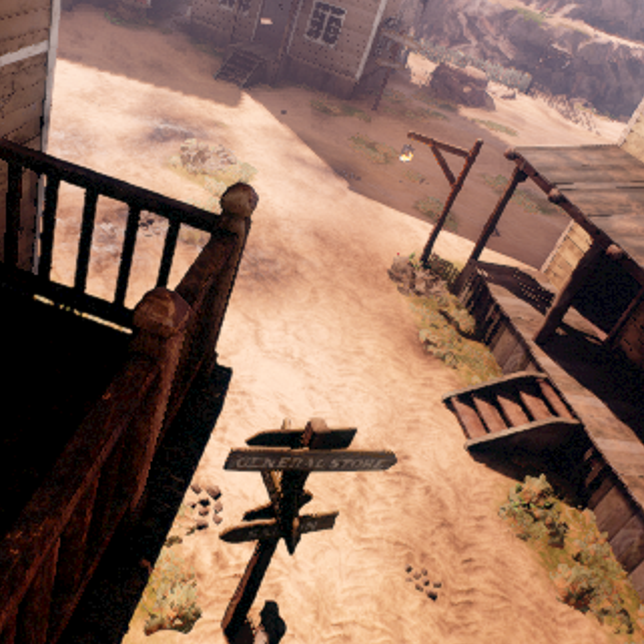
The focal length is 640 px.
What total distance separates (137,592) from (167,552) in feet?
19.7

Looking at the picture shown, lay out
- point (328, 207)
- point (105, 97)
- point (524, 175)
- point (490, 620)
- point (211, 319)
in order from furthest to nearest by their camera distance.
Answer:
point (105, 97), point (328, 207), point (524, 175), point (490, 620), point (211, 319)

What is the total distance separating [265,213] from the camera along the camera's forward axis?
16.3 meters

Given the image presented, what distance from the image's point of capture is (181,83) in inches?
882

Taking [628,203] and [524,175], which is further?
[524,175]

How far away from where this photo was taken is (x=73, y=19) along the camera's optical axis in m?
24.5

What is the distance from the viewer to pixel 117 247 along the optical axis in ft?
42.5

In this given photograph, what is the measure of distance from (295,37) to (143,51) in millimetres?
6281

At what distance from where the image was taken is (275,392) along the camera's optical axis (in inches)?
434

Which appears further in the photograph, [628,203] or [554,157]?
[554,157]

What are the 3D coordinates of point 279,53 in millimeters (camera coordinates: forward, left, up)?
(24545, 1740, 10519)

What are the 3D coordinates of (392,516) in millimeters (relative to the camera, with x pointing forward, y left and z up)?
(9701, -961, -2821)

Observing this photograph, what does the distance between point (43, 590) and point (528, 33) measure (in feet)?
144

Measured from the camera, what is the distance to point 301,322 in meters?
13.0

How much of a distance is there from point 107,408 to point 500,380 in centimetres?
1112

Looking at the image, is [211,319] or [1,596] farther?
[211,319]

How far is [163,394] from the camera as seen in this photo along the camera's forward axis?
2.20m

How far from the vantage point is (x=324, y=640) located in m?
7.82

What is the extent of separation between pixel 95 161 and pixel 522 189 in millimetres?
15534

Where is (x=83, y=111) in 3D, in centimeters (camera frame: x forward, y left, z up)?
(1772, 698, 614)

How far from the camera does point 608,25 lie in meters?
41.7

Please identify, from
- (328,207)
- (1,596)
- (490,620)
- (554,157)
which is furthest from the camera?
(328,207)

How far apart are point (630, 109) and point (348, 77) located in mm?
23690
